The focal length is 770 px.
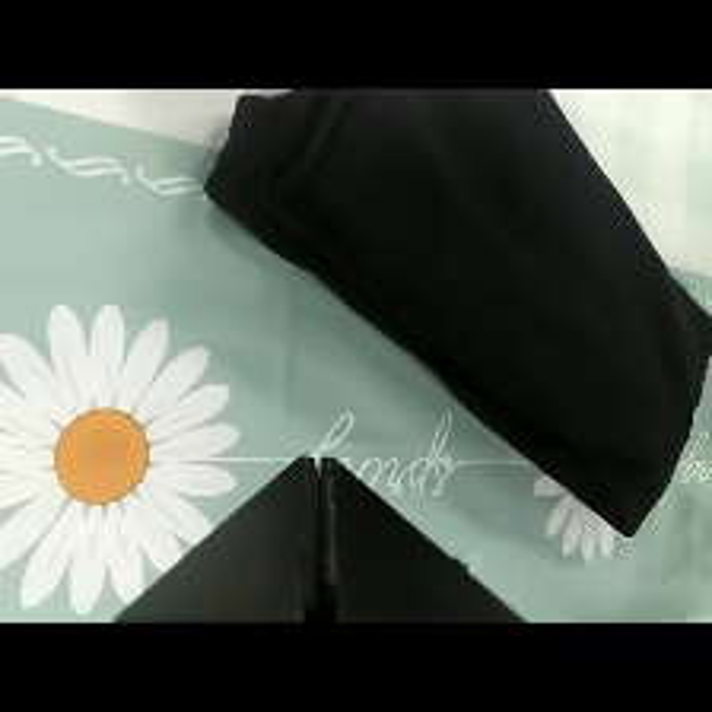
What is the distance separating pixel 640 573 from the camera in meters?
0.51

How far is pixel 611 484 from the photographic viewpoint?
447mm

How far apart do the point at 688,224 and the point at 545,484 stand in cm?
22.4

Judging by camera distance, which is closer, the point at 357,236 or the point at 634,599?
the point at 357,236

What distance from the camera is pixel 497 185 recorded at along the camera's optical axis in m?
0.38

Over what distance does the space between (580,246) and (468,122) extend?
0.09 metres

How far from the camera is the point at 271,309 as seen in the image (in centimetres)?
34.9

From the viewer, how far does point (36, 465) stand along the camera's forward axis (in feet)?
0.96

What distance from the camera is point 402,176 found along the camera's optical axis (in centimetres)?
35.5

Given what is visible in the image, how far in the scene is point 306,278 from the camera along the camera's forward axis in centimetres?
36.0

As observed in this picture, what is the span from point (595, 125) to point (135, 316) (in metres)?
0.32

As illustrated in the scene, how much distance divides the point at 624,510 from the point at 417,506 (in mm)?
144

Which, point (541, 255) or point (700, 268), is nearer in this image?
point (541, 255)

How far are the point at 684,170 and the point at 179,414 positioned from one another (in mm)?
405

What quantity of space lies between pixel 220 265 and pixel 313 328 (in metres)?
0.06

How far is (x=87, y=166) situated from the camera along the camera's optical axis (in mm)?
303

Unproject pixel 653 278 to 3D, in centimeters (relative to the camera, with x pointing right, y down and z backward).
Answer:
(18.6, -5.2, -44.1)

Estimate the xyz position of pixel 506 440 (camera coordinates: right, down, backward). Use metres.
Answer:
(0.099, 0.041, -0.432)

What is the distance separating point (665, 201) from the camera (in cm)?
51.9

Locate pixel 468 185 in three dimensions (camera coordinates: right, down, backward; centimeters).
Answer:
(6.6, -8.8, -36.9)

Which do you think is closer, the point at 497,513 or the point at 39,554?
the point at 39,554
